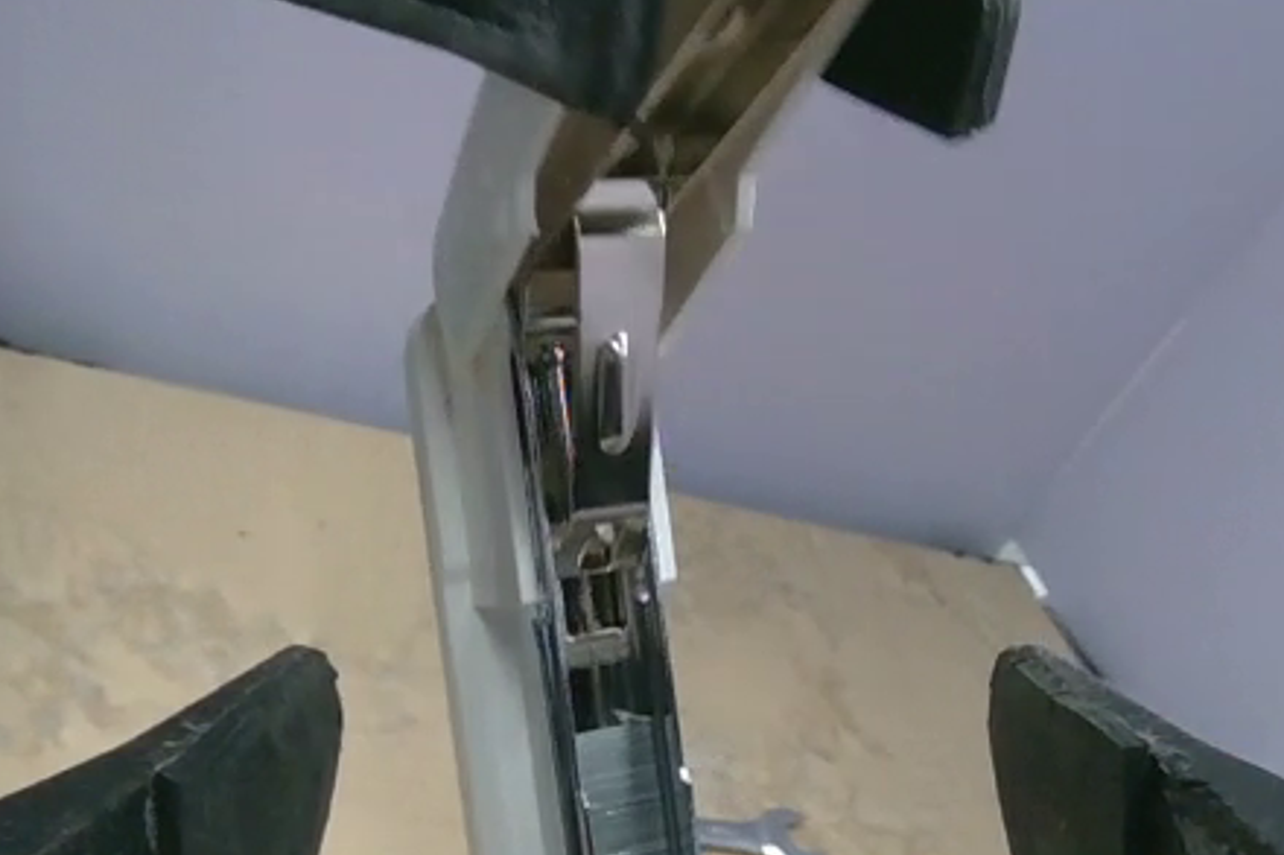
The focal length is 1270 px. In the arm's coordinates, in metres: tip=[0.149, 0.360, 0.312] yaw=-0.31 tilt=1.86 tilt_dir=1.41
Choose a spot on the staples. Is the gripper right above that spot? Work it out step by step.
Staples: at (643, 841)
Going straight down, the gripper lands at: (620, 739)
Error right in the image ≈ 0.008 m
Error up in the image ≈ -0.007 m
Image right, in the arm's axes = (cos(yaw), sin(yaw)) = (cos(-0.31), sin(-0.31)) = (0.952, -0.305)
Image up, in the arm's axes = (-sin(yaw), cos(yaw)) = (0.305, 0.952)
Move = error right × image right + error up × image up = 0.008 × (0.952, -0.305) + (-0.007) × (0.305, 0.952) = (0.005, -0.009) m
Goal = tip + move = (0.149, 0.360) + (0.005, -0.009) = (0.154, 0.351) m
Length of the move = √(0.005² + (-0.009)²) = 0.010 m
Lined up (within 0.02 m)? 0.010 < 0.02, so yes
